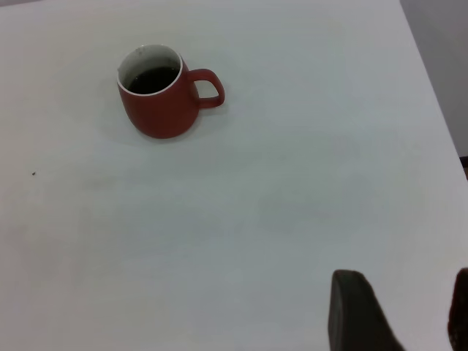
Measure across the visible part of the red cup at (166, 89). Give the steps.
Actual span ≈ 11.3 cm
Edges: (136, 49), (192, 123)
Span in the image = √((192 − 136)² + (123 − 49)²) = 93 px
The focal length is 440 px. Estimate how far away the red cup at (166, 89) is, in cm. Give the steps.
Depth = focal length × actual span / span in the image = 440 × 11.3 / 93 = 53.5 cm
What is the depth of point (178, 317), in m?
0.456
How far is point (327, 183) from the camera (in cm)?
51.7
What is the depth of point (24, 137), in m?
0.590
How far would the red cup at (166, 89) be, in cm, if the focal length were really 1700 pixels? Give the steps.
Depth = focal length × actual span / span in the image = 1700 × 11.3 / 93 = 206.6 cm
